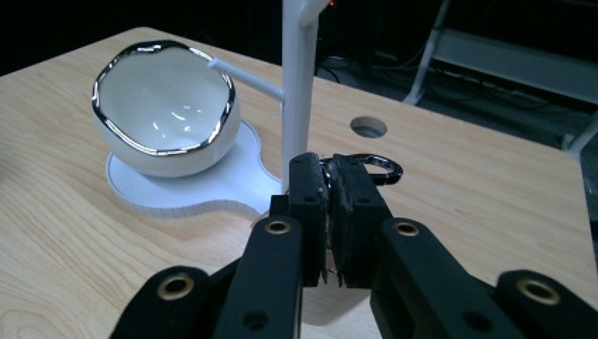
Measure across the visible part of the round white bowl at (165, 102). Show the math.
Real span ≈ 13.1 cm
Edge pixels: (118, 55), (213, 163)
Apparent span = √((213 - 118)² + (163 - 55)²) = 144 px
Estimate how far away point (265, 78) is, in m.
0.50
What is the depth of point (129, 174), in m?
0.32
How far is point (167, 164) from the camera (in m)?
0.27
